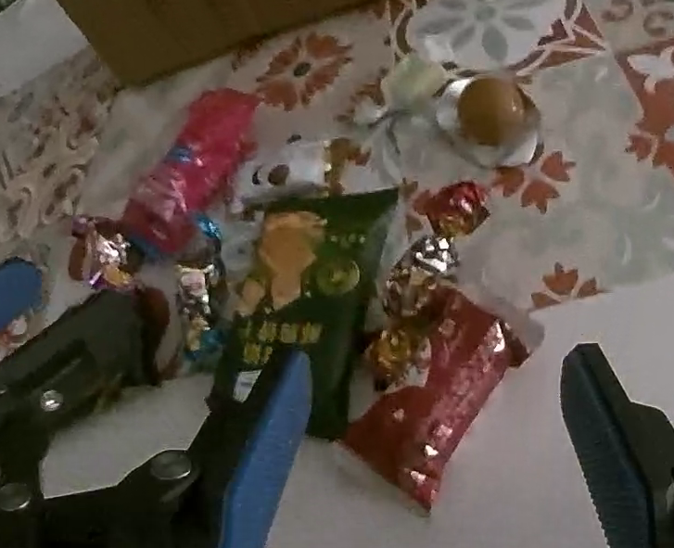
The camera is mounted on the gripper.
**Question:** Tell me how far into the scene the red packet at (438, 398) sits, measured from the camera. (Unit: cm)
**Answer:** Somewhere near 14.1 centimeters.

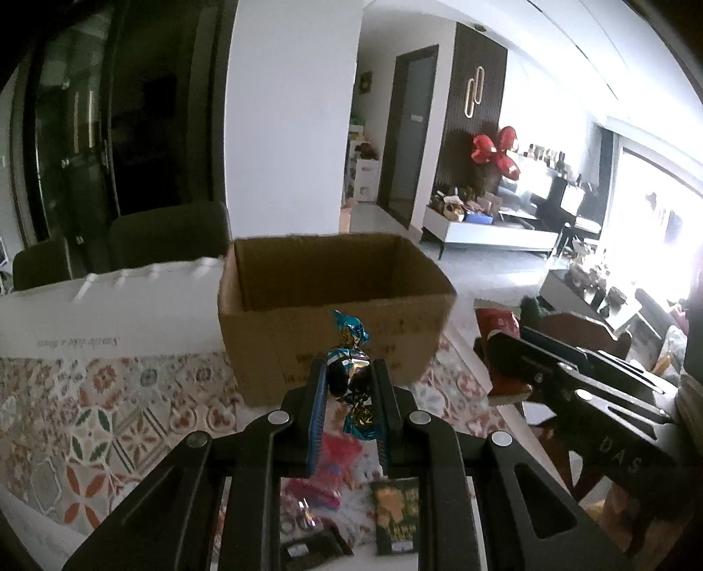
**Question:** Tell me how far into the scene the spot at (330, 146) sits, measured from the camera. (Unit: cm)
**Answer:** Somewhere near 116.9 centimeters.

